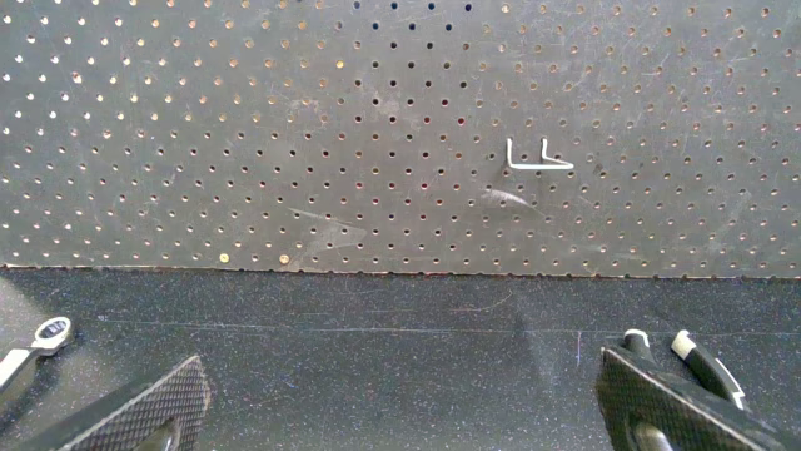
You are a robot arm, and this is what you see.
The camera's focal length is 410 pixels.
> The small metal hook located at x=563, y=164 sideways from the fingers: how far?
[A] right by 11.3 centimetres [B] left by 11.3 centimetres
A
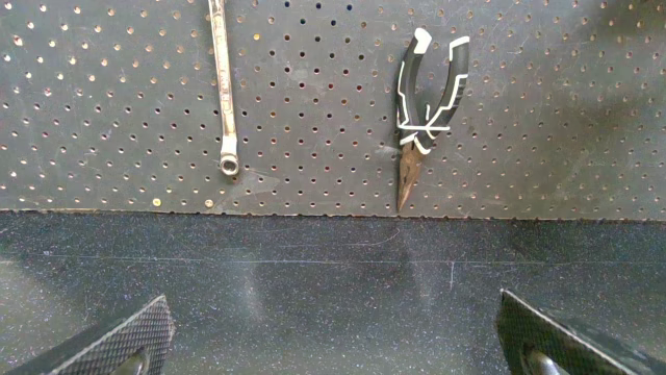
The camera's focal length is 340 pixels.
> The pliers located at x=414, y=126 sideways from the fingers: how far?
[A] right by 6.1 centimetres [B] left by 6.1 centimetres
A
